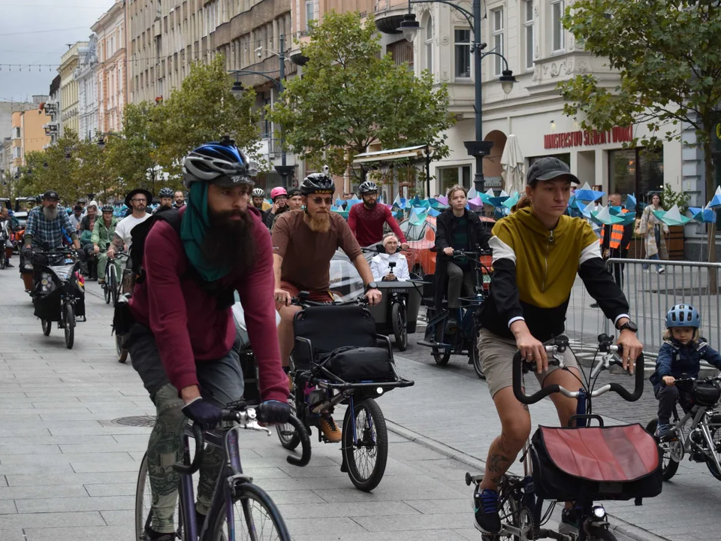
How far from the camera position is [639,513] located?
6.60 meters

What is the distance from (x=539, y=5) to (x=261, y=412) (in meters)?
32.2

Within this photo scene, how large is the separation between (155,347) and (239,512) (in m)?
0.85

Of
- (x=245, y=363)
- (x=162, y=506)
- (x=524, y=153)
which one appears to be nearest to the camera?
(x=162, y=506)

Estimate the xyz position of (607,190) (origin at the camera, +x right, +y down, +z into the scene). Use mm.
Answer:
(6768, -2188, 33251)

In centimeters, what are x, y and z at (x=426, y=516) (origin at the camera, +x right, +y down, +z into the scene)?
(35, 132, 650)

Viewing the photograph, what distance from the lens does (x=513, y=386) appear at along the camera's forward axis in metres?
4.60

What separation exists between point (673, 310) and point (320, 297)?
7.83 ft

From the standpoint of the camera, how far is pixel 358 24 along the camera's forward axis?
3972 centimetres

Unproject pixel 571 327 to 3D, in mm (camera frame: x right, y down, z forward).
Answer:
(2626, 707, 15153)

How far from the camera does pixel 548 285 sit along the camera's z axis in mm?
5051

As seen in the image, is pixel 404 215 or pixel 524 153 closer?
pixel 404 215

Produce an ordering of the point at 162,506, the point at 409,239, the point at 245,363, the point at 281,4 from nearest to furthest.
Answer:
1. the point at 162,506
2. the point at 245,363
3. the point at 409,239
4. the point at 281,4

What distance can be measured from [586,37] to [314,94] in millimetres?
16700

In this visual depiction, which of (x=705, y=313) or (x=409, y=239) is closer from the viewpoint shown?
(x=705, y=313)

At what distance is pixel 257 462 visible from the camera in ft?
26.2

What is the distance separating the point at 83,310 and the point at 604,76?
1969 centimetres

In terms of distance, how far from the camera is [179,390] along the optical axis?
4048 mm

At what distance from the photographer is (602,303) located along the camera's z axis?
4.97 m

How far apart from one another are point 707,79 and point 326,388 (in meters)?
14.0

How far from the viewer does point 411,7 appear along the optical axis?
43.4m

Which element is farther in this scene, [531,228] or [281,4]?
[281,4]

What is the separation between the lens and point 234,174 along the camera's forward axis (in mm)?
4111
